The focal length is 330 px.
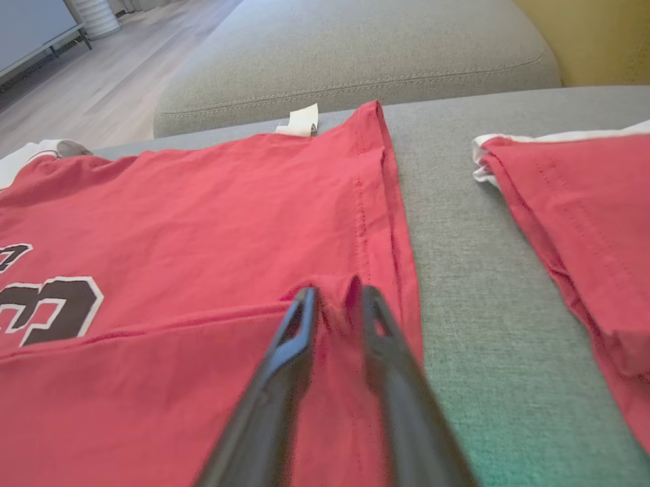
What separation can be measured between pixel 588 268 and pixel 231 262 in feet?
0.483

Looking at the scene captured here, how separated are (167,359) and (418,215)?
5.11 inches

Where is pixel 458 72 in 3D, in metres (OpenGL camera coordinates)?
(0.153, 0.196, -0.390)

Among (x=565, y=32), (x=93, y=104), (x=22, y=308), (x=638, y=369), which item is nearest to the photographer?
(x=638, y=369)

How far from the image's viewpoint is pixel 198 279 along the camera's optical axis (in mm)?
157

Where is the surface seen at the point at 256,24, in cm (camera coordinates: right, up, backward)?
(-11.0, 35.0, -55.9)

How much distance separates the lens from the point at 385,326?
0.283ft

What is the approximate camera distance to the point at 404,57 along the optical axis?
407 mm

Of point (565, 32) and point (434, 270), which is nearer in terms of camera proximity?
point (434, 270)

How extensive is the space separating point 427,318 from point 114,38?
3353 mm

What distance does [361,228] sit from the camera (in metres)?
0.159

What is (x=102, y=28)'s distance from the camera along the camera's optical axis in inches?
106.45

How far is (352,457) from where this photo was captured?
0.098 meters

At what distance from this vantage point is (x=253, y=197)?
0.196 metres

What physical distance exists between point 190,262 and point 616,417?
0.586 feet

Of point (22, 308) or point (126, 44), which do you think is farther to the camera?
point (126, 44)

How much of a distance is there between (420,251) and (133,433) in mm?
134

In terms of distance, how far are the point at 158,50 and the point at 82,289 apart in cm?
242.5

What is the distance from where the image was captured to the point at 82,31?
2.486 metres

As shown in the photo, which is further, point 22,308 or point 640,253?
point 22,308

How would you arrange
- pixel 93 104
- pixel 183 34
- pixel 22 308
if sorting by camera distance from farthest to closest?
1. pixel 183 34
2. pixel 93 104
3. pixel 22 308

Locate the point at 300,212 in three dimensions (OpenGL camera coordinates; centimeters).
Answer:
(-1.3, 1.6, -17.9)

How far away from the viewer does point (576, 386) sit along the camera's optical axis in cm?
10.4
